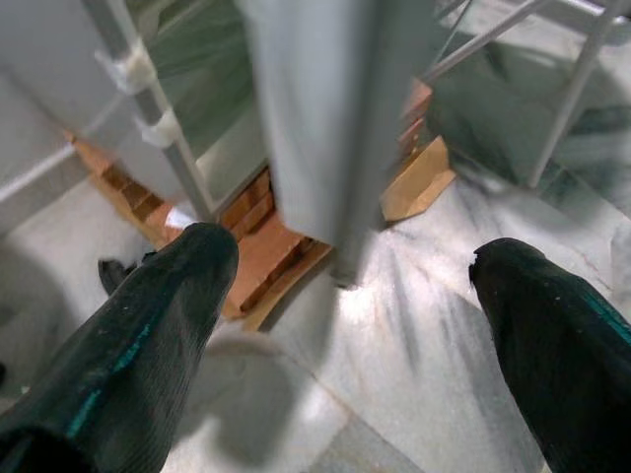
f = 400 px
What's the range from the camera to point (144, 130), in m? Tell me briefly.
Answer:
Around 0.396m.
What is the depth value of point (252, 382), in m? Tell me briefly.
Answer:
About 0.689m from the camera.
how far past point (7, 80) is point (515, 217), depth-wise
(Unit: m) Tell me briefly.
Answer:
About 0.163m further away.
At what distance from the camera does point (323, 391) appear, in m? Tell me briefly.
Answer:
Point (323, 391) sits about 0.686m away.
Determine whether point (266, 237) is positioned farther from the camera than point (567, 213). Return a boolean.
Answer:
false
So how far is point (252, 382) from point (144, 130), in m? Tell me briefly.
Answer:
That's roughly 0.471m.
